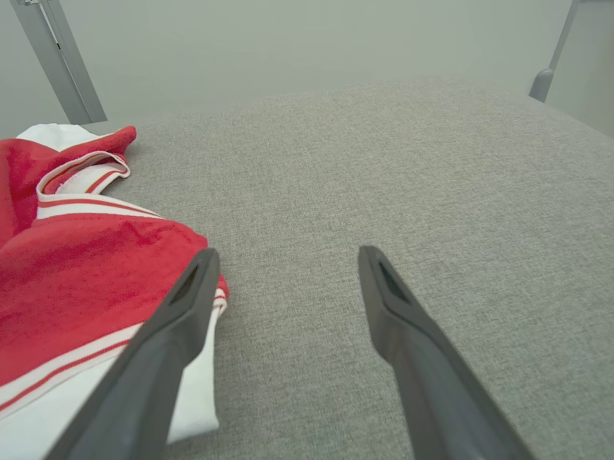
Prompt: Guess how far pixel <146, 268> is from the lens.
Response: 16.8 cm

Prompt: Could you estimate how far pixel <146, 451> is from the camera?
Response: 5.8 cm

Prompt: What distance separates pixel <146, 268> from pixel <579, 50>?
Response: 278.8 cm

Prompt: Depth reading at pixel <363, 435>?
Response: 14.4 cm

Prompt: Report the depth value at pixel <579, 50>.
Response: 212.0 cm

Prompt: Which of the two, pixel <134, 272> or pixel <436, 98>, is further from the camera?
Response: pixel <436, 98>

